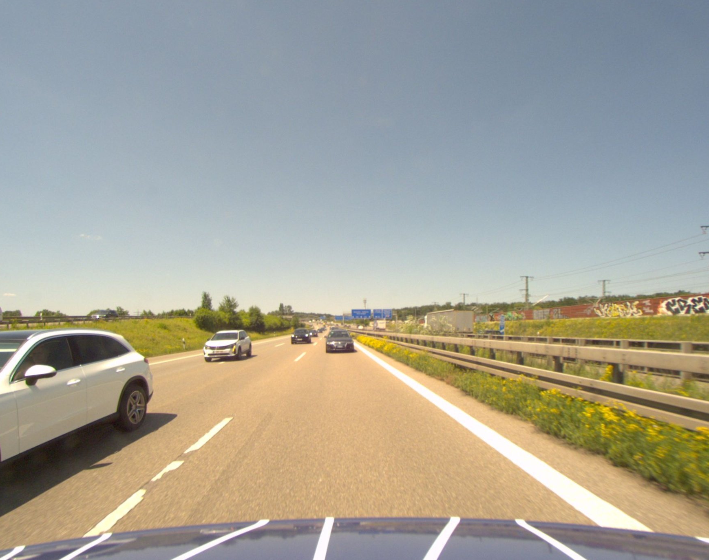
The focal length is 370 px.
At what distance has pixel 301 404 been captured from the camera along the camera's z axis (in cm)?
782

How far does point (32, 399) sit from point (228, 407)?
4377 mm

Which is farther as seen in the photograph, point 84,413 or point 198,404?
point 198,404

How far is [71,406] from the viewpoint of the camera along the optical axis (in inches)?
162

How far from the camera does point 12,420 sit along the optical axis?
3310 mm

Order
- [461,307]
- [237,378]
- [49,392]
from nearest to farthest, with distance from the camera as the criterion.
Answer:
[49,392] < [237,378] < [461,307]

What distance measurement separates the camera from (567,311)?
205ft

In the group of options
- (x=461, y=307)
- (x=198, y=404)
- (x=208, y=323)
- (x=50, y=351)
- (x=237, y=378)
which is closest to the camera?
(x=50, y=351)

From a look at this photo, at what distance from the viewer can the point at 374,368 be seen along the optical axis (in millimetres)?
14239

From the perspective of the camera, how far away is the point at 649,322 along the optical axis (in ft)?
141

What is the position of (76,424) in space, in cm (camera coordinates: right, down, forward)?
(-347, 177, 417)

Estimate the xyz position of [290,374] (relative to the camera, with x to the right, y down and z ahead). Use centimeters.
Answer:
(-243, 347, 1315)

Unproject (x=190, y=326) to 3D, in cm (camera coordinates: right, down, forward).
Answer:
(-2695, 752, 5803)

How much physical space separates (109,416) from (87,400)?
0.53 metres

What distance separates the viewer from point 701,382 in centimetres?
377

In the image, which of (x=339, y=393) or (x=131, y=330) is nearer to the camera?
(x=339, y=393)

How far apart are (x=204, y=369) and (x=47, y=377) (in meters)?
11.7

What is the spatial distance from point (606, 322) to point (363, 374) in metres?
48.8

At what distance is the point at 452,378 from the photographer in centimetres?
950

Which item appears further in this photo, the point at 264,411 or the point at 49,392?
the point at 264,411

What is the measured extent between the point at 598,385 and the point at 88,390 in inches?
333

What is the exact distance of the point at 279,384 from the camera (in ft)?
35.4

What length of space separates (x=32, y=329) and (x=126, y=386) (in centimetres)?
3077
